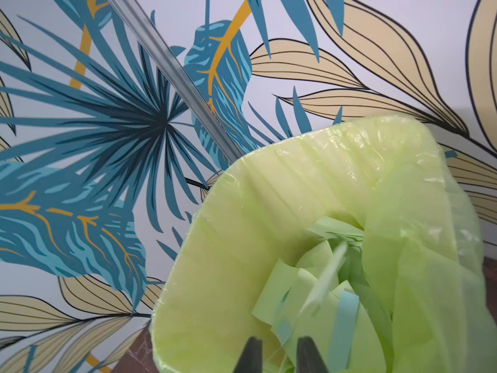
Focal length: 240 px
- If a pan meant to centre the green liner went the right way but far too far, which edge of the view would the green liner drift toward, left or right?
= left
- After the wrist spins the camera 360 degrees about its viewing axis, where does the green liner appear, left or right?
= right
